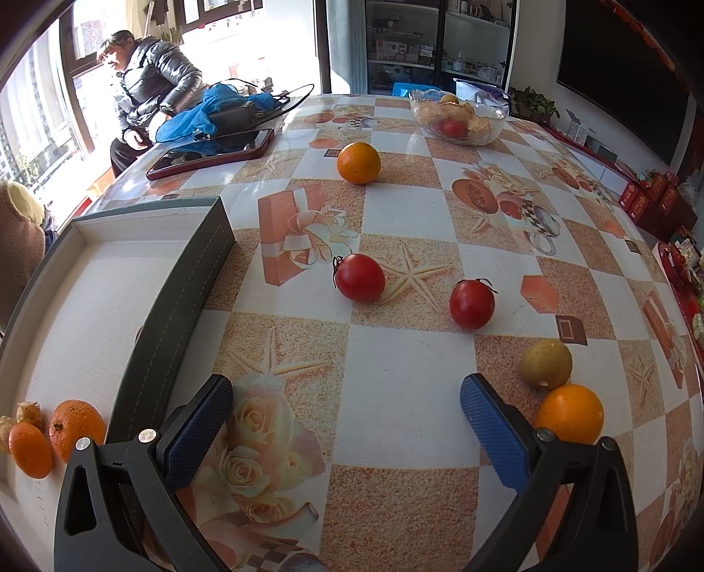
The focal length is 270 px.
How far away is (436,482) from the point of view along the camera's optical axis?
0.086m

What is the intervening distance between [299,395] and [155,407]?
68 mm

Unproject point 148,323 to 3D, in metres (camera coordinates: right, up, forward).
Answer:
(-0.081, -0.010, 0.090)

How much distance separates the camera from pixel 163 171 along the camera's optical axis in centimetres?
23.8

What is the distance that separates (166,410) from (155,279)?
90 millimetres

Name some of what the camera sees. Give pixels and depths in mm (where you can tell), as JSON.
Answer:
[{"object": "tray", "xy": [194, 282], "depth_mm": 123}, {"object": "big orange", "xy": [570, 414]}, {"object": "phone", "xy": [211, 154], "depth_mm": 245}, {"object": "papery husk fruit", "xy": [29, 414]}, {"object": "glass bowl", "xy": [458, 117]}, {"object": "brownish-green round fruit", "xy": [547, 364], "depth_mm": 93}]

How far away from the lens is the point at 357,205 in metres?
0.184

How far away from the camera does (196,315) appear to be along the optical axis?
12.8 cm

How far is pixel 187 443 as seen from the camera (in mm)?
66

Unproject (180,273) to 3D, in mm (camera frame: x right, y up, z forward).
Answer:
(-78, 12, 110)

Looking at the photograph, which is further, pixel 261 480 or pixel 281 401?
pixel 281 401

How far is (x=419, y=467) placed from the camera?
0.298 ft

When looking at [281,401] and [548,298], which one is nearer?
[281,401]

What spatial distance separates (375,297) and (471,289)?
0.152 ft

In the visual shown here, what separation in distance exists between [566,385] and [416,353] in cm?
7.4

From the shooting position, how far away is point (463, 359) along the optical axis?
0.117m

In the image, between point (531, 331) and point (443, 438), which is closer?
point (443, 438)

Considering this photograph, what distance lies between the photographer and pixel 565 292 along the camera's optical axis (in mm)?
138
